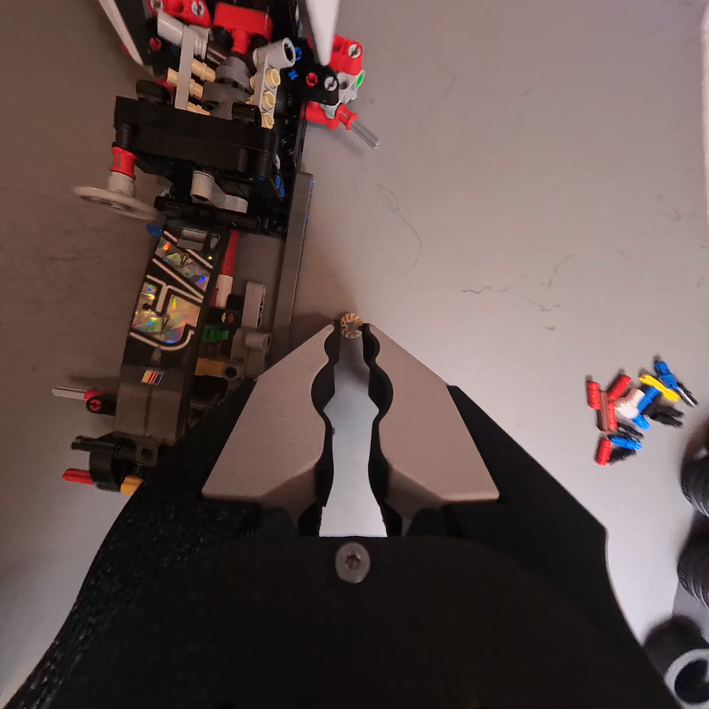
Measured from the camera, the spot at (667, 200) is sixteen centimetres away.
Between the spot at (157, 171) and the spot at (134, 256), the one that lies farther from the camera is the spot at (134, 256).
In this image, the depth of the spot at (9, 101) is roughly fourteen centimetres.
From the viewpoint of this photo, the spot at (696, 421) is seventeen centimetres away.
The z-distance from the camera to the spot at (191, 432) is eight centimetres.
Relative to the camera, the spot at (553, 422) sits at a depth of seventeen centimetres.
